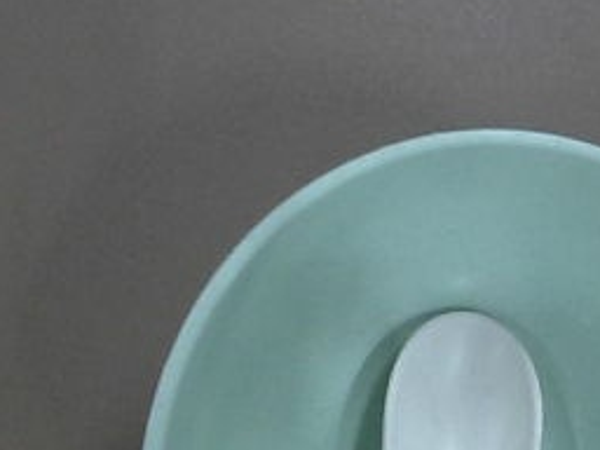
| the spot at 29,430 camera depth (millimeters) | 232 |
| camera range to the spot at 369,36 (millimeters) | 261 |
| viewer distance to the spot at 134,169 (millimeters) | 247 |
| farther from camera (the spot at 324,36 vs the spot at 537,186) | spot at 324,36 |
